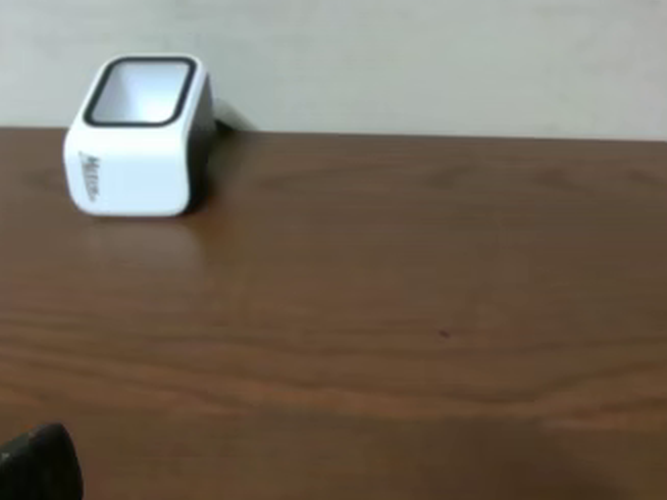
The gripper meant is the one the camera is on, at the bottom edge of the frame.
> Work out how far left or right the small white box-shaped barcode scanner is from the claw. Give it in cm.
left 18.3 cm
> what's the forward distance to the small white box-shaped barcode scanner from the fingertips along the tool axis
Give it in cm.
37.4 cm
